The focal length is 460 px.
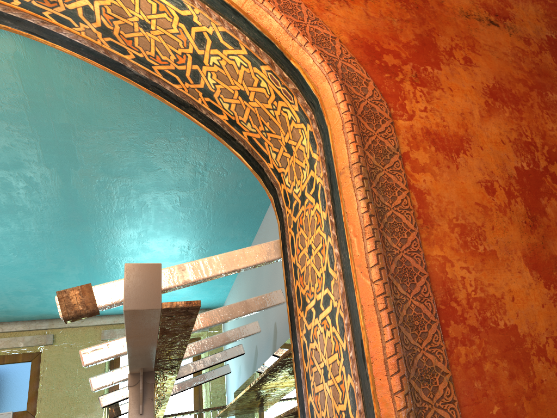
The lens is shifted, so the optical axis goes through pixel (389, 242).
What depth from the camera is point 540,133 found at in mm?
3077

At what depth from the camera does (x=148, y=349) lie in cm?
312

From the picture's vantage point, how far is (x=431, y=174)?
8.12ft

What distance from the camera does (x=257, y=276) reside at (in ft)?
21.4

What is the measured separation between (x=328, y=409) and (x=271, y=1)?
2.16 metres

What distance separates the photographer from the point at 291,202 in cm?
295

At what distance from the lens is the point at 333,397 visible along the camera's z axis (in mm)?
2276

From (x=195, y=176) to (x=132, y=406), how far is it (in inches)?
96.4

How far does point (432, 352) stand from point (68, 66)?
3.45m

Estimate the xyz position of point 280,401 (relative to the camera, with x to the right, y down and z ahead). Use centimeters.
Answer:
(-118, 176, 513)

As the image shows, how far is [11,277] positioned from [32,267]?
1.47 ft

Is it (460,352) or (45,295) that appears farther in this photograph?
(45,295)

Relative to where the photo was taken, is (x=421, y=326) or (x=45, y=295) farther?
(x=45, y=295)

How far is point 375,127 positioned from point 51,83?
9.23 ft

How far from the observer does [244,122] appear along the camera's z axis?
304 centimetres

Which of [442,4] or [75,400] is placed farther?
[75,400]

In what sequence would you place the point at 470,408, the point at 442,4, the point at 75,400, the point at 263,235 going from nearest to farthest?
1. the point at 470,408
2. the point at 442,4
3. the point at 263,235
4. the point at 75,400

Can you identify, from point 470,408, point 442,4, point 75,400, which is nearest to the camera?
point 470,408

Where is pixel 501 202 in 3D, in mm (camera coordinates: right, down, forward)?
(625, -227, 2624)

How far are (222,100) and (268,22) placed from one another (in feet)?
2.64

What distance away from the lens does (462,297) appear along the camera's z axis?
222 cm

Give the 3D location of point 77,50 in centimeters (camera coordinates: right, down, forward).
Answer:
(-209, -127, 307)

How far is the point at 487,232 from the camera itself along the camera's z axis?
2.48 meters
